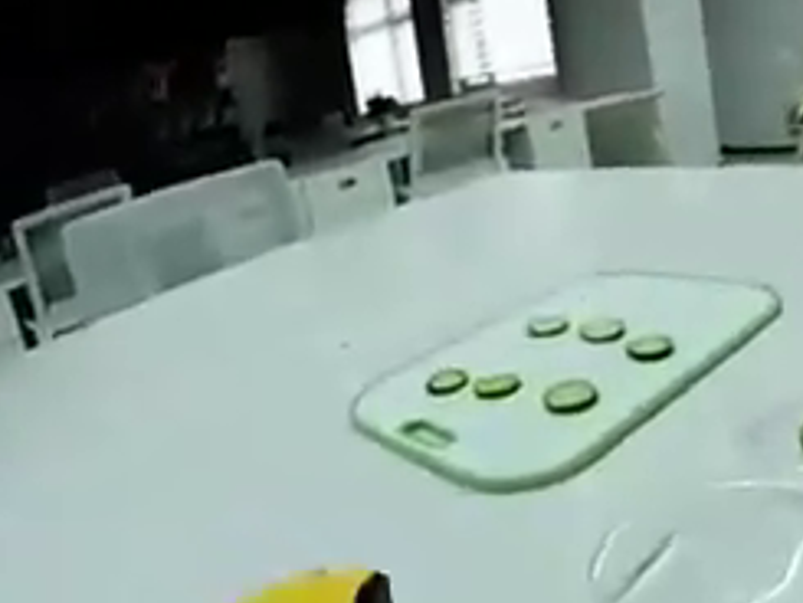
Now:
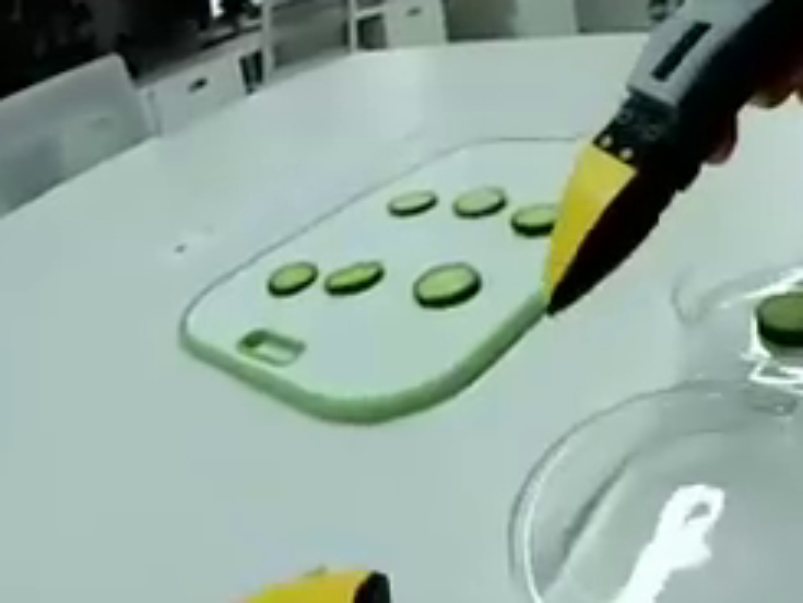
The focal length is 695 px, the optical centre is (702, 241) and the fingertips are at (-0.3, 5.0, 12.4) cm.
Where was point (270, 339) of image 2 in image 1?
[427, 427]
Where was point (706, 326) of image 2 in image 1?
[764, 438]
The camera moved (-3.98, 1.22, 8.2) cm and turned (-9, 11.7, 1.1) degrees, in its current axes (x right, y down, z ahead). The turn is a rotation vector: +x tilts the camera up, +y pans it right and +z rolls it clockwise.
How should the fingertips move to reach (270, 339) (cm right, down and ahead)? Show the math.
Match in image 1: (427, 427)
Lens distortion: too large to triangulate
Depth ≈ 26.5 cm
Right of the camera ≈ -19.3 cm
Down from the camera ≈ 4.4 cm
Offset = (right, down, depth) - fingertips = (-19.3, 4.4, 26.5) - (-0.3, 5.0, 12.4) = (-19.0, -0.6, 14.1) cm
Between the fingers? no
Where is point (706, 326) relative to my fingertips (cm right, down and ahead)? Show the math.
Match in image 1: (764, 438)
Lens distortion: small
Corrected for the turn = (764, 438) rotated by (9, -11.7, -1.1) degrees = (624, 324)
Disparity in x = 624 - 706 = -82 px
Pixels from centre = 624 - 702 = -78 px
Depth = (focal length · move right - pixels from centre · move ahead) / disparity = (695 · (-3.98) - (-78) · 8.2) / (-82) = (-2766.1 - (-639.6)) / (-82) = -2126.5 / (-82) = 25.9 cm
Right of the camera = (x - centre x) · depth / focal length = (706 - 702) · 25.9 / 695 = 0.1 cm
Down from the camera = (y - centre y) · depth / focal length = (326 - 241) · 25.9 / 695 = 3.2 cm
Offset = (right, down, depth) - fingertips = (0.1, 3.2, 25.9) - (-0.3, 5.0, 12.4) = (0.4, -1.8, 13.5) cm
Between the fingers? no
